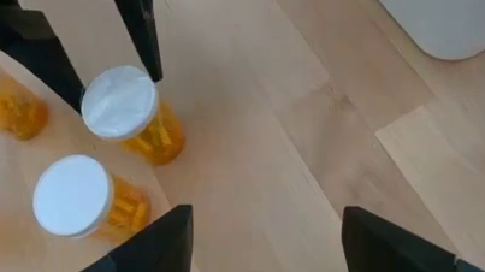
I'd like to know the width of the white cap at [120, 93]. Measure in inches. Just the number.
1.7
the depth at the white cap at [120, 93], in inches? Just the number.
8.8
